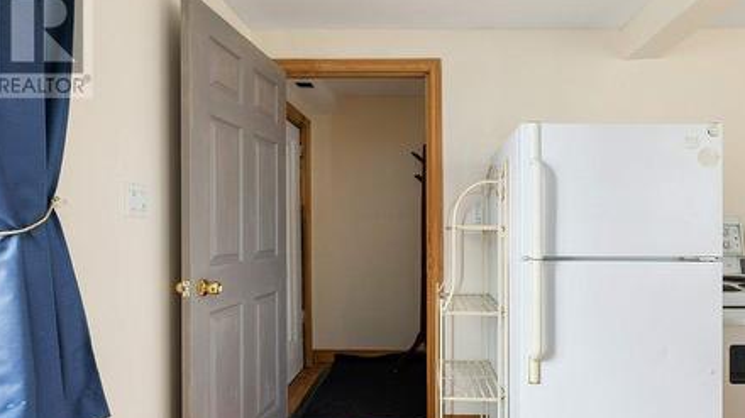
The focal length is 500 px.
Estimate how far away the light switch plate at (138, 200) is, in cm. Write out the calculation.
Edge pixels: (138, 183), (138, 217)
Physical size ~ 11.4 cm
Apparent size = 217 - 183 = 34 px
Depth = focal length * physical size / apparent size = 500 * 11.4 / 34 = 167.6 cm
